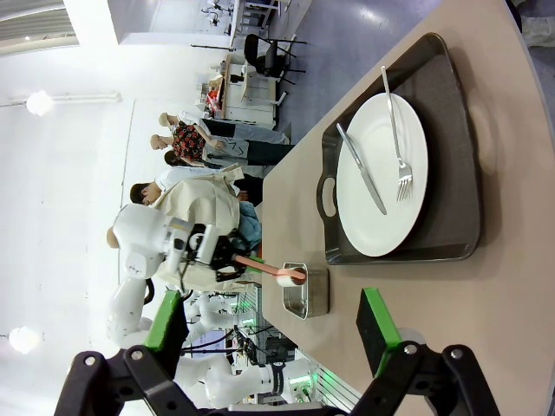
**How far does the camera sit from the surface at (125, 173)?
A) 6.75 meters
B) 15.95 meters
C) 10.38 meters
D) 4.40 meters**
D

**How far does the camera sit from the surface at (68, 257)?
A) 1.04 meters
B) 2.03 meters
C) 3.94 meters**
C

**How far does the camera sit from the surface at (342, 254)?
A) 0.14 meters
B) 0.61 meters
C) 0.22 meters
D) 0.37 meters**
B

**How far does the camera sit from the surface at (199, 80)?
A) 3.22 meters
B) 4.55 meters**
B

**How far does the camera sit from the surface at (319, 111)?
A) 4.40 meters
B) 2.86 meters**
B

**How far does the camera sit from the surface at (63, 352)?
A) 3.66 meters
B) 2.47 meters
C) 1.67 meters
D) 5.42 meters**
A

